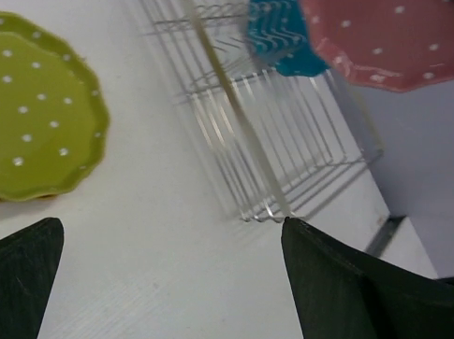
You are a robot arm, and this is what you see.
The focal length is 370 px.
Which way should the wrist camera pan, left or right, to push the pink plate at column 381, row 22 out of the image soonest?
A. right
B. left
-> B
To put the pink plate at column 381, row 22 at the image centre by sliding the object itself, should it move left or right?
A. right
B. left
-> B
